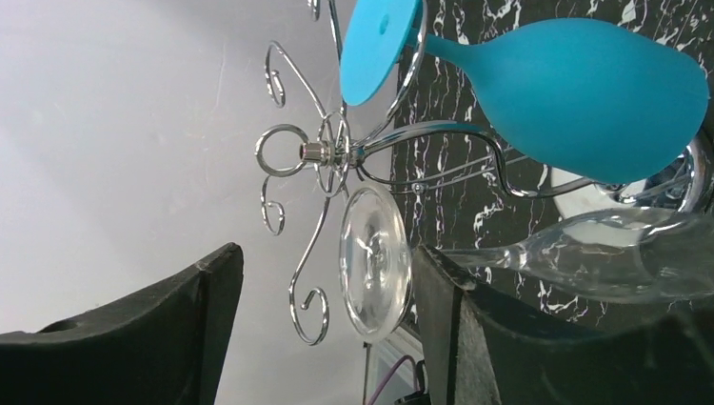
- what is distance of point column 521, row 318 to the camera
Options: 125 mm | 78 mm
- 78 mm
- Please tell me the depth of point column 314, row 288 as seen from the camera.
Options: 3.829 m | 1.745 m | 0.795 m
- 0.795 m
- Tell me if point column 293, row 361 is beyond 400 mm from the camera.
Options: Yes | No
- Yes
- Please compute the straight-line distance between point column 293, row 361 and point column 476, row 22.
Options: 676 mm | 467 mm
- 676 mm
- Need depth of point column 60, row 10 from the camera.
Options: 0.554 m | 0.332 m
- 0.554 m
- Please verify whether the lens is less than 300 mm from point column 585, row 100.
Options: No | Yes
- Yes
